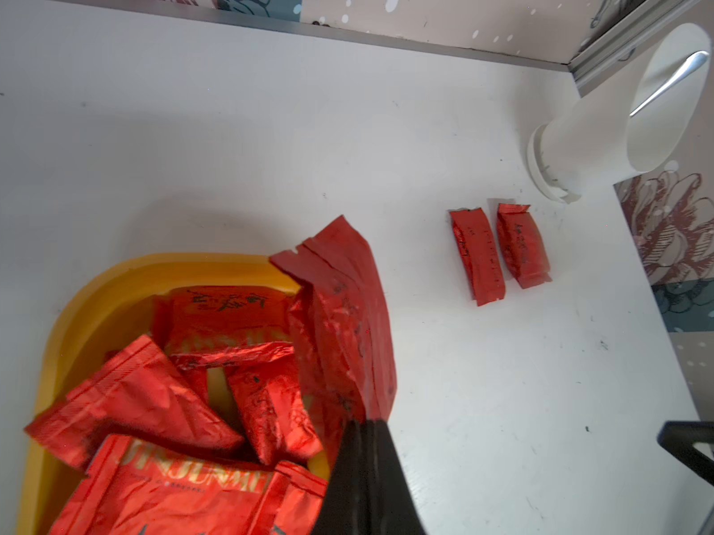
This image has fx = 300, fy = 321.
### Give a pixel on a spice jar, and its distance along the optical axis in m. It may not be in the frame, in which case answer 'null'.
null

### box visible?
yes

